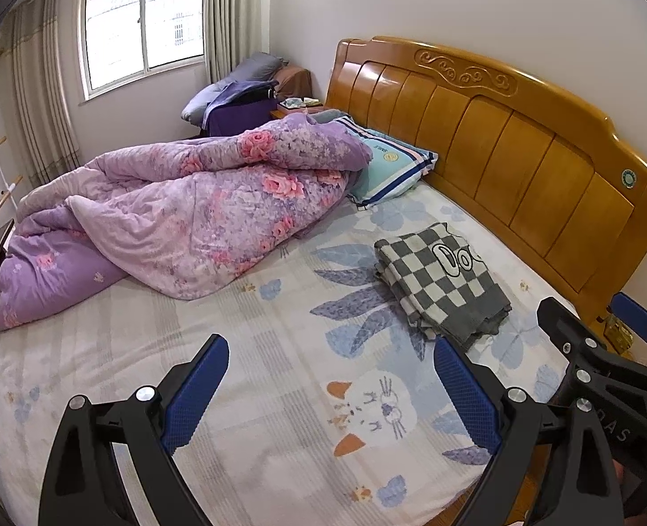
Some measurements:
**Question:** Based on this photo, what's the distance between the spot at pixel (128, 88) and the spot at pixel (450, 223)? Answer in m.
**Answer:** 3.128

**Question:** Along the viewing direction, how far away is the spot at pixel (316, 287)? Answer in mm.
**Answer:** 712

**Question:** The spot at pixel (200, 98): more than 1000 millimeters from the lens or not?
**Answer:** yes

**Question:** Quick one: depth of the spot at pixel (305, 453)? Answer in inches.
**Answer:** 17.0

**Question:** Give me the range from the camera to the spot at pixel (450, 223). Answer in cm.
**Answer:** 90.7

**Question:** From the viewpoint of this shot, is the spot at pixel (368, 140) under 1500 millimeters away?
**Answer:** yes

